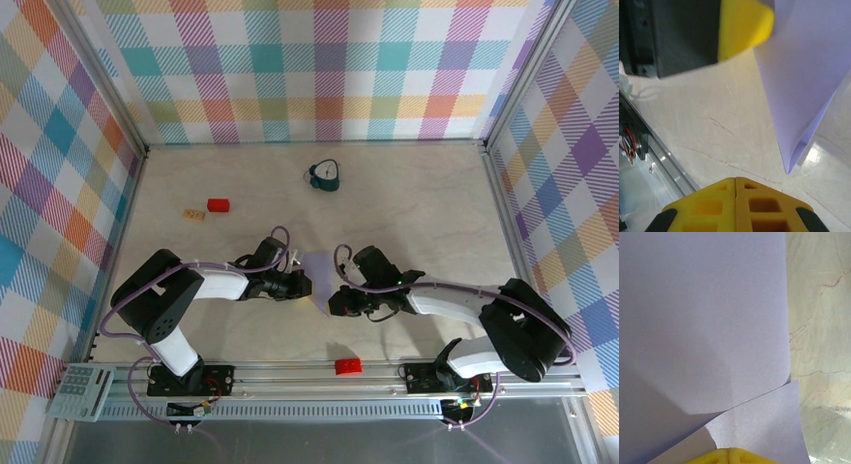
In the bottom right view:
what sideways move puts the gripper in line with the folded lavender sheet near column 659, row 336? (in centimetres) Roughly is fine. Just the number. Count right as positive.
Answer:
-2
